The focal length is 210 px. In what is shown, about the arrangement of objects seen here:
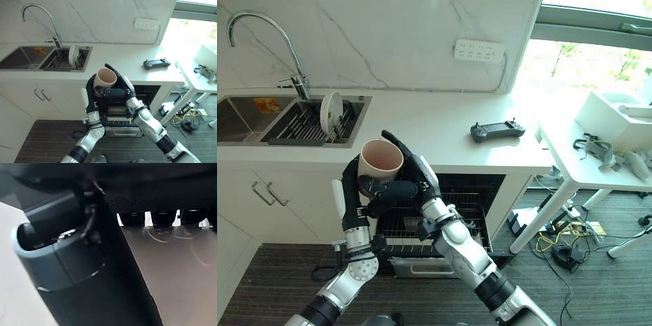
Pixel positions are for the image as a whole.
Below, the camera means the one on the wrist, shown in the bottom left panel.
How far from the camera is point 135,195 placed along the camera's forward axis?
66 mm

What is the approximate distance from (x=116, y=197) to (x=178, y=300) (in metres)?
0.055

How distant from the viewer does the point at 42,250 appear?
0.211 feet

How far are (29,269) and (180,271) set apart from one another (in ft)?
0.209

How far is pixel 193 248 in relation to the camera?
0.324ft

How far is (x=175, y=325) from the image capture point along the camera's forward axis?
0.093 m

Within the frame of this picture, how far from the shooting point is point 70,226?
0.065 metres

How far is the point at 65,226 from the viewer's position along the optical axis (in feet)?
0.215

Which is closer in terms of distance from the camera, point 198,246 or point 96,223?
point 96,223

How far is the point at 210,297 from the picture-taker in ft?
0.302

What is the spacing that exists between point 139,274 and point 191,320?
0.041m

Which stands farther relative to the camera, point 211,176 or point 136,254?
point 136,254

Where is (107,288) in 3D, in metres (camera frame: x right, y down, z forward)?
(0.000, 0.014, 0.068)

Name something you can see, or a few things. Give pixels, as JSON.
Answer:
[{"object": "cup", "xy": [187, 288]}]

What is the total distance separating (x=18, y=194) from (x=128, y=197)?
3.1 centimetres

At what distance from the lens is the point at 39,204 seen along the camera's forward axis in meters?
0.065

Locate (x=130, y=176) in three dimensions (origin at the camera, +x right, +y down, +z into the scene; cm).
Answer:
(0.6, -1.8, 5.8)
